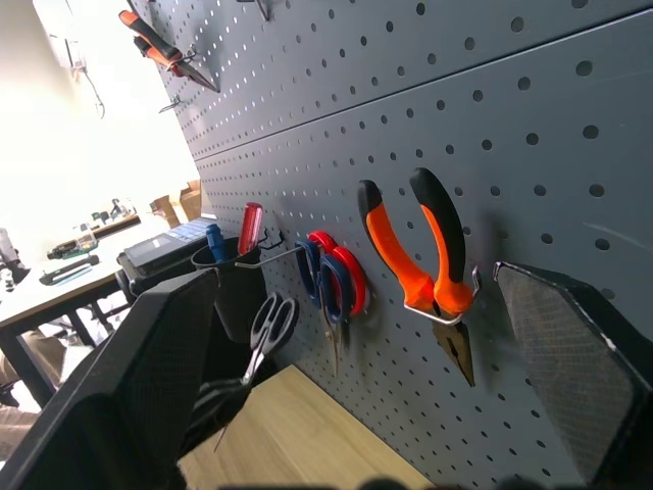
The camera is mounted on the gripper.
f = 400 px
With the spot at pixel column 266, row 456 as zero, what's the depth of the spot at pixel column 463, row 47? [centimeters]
-33.7 cm
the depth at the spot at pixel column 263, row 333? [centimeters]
33.3 cm
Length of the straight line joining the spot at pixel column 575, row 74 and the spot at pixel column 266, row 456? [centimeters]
52.9 cm
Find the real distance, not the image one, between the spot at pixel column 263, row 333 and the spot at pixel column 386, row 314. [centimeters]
10.6 cm
